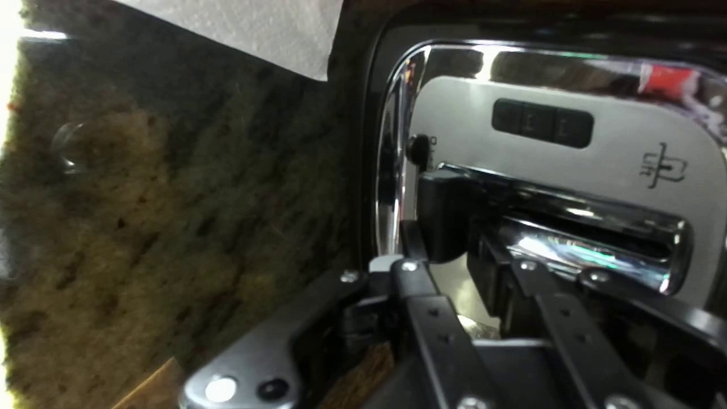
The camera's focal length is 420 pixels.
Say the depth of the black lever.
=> 156mm
